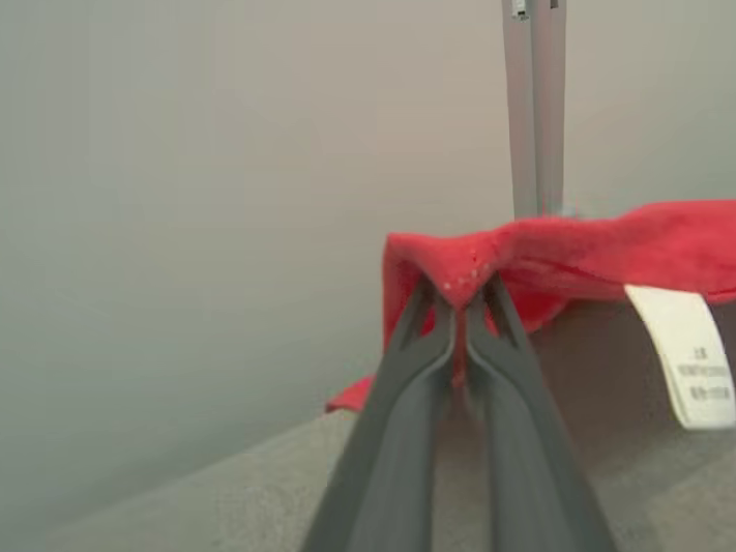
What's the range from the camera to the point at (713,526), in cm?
Approximately 13.5 cm.
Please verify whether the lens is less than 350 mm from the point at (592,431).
Yep
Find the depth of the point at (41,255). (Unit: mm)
About 373 mm.
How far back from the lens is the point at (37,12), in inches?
Depth: 11.4 in.
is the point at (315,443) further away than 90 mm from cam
Yep
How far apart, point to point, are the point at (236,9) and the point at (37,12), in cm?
Looks like 10.7 cm.
